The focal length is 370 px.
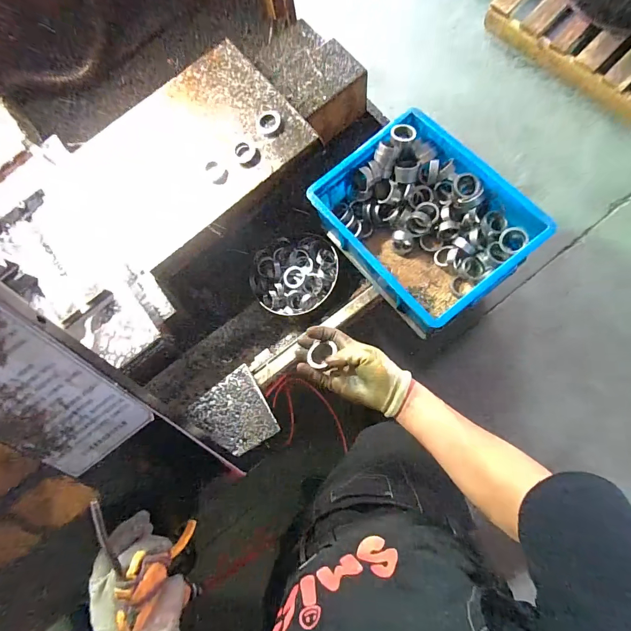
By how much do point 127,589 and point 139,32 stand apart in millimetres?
1234

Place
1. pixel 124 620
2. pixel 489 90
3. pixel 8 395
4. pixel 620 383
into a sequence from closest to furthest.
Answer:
1. pixel 8 395
2. pixel 124 620
3. pixel 620 383
4. pixel 489 90

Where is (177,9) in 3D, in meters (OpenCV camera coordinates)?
(-0.367, -0.811, 0.975)

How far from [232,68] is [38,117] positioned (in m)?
0.62

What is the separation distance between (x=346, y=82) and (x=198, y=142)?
323 mm

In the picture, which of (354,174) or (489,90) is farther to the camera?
(489,90)

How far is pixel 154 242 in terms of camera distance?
0.70 meters

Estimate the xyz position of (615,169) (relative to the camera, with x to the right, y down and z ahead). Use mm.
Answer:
(1218, -591, 1490)

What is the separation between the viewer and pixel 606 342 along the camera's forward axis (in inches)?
55.68

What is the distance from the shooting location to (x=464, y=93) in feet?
5.10

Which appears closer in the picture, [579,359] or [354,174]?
[354,174]

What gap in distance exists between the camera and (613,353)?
1.40 meters

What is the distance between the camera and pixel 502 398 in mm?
1468

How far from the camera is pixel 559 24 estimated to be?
1.51 m

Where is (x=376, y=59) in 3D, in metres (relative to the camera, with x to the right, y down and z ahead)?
(0.260, -1.100, 1.575)

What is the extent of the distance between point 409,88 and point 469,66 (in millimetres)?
261

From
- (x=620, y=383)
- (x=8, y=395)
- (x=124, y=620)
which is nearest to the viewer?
(x=8, y=395)

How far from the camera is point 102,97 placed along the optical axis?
1.02 metres

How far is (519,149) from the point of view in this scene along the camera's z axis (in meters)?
1.59

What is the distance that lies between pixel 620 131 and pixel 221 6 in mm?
1562

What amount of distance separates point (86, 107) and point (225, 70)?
0.54 meters

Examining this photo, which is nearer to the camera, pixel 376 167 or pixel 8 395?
pixel 8 395

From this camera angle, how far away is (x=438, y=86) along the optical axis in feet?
5.15
